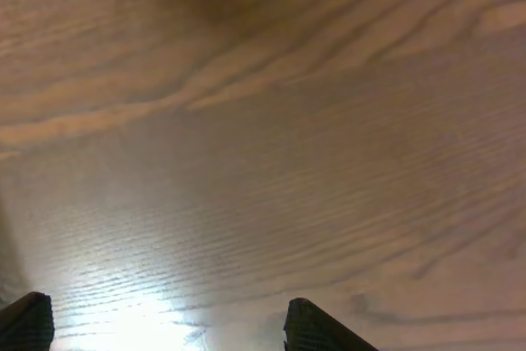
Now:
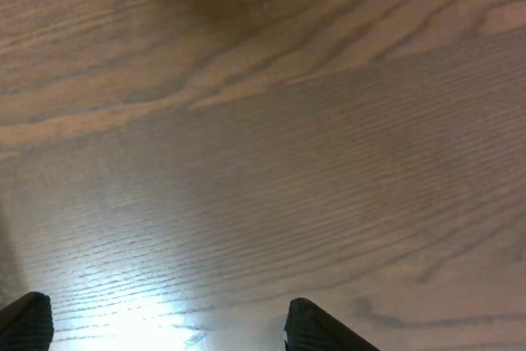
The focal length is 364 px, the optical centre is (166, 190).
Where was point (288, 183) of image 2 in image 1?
[286, 182]
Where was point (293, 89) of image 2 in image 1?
[290, 90]
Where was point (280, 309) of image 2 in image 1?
[278, 306]
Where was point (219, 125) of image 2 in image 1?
[218, 125]
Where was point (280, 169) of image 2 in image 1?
[278, 168]
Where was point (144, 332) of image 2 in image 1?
[144, 329]
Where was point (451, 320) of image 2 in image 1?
[447, 316]
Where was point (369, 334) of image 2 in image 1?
[365, 331]
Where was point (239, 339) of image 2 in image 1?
[238, 335]
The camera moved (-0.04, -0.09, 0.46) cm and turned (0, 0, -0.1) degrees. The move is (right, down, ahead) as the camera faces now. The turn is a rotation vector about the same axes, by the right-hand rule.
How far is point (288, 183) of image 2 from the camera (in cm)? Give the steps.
In image 1: (286, 182)
Lens distortion: small
Corrected for the turn = (286, 182) rotated by (0, 0, 0.1) degrees = (286, 182)
Disparity in x = 286 - 288 = -2 px, too small to triangulate
Depth ≈ 28.4 cm
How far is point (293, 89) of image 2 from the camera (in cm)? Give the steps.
In image 1: (290, 90)
Lens distortion: small
Corrected for the turn = (290, 90) rotated by (0, 0, 0.1) degrees = (290, 90)
Disparity in x = 290 - 293 = -3 px, too small to triangulate
Depth ≈ 27.5 cm
